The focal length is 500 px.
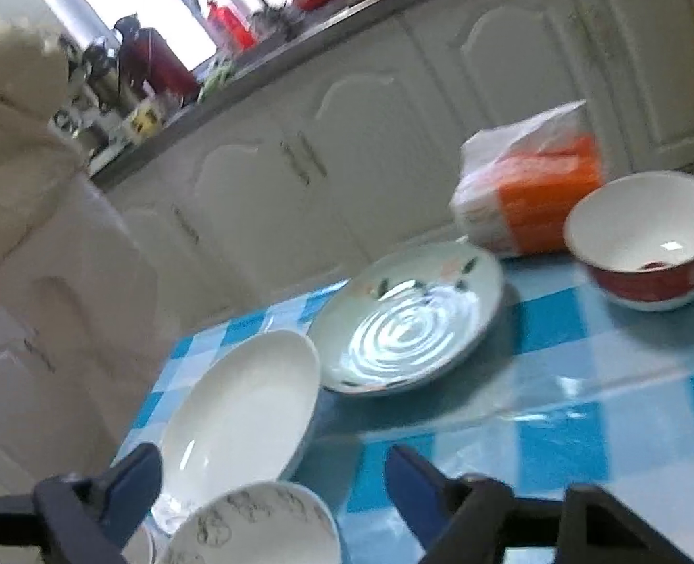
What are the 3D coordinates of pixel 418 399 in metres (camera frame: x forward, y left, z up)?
(0.335, -0.050, -0.079)

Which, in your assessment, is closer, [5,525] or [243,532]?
[5,525]

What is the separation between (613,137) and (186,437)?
117.0 cm

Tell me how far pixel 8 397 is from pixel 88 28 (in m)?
1.368

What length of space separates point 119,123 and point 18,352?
33.84 inches

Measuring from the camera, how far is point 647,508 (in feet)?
0.639

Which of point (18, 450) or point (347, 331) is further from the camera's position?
point (18, 450)

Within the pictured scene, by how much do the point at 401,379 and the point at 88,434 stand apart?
1.263 m

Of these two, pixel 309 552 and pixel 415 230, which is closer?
pixel 309 552

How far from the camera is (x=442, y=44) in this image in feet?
3.392

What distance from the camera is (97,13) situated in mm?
1569

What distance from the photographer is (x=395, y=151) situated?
120.6cm

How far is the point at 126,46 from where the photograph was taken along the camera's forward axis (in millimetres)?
1401

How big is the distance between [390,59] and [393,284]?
0.812 m

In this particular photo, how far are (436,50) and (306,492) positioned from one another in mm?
1051

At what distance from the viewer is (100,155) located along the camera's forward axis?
1525 mm

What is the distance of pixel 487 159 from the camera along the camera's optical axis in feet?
1.285

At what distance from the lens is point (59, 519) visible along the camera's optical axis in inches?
2.56

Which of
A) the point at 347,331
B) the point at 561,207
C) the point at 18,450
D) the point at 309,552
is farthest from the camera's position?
the point at 18,450

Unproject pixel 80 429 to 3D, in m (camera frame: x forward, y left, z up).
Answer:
(1.247, 0.751, -0.413)

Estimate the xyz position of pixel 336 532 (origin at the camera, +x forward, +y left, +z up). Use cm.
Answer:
(20.3, 0.2, -11.0)

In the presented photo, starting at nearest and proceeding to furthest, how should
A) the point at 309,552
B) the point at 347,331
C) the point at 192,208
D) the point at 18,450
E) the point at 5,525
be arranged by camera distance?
1. the point at 5,525
2. the point at 309,552
3. the point at 347,331
4. the point at 18,450
5. the point at 192,208

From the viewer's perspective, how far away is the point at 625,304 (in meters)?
0.279
